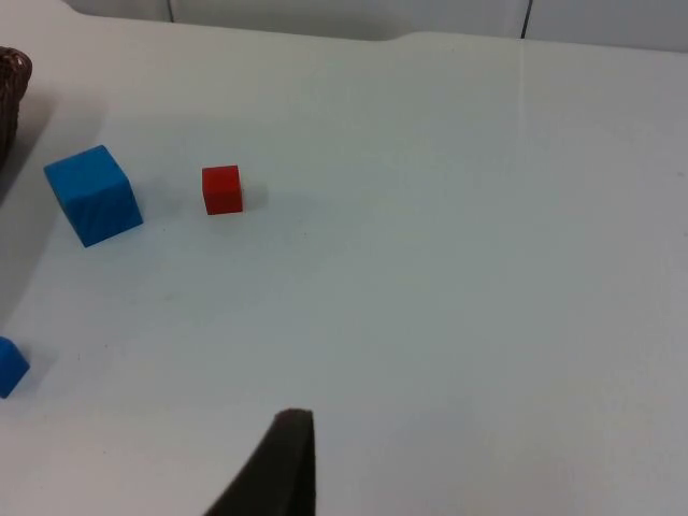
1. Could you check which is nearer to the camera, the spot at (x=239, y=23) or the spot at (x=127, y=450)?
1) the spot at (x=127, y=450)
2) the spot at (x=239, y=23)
1
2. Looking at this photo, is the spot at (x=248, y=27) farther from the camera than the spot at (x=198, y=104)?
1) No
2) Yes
2
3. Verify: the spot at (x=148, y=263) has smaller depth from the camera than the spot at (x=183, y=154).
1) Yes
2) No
1
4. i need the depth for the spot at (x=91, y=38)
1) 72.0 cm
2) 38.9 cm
1
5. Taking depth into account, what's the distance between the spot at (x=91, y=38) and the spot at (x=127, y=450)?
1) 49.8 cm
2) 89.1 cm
1
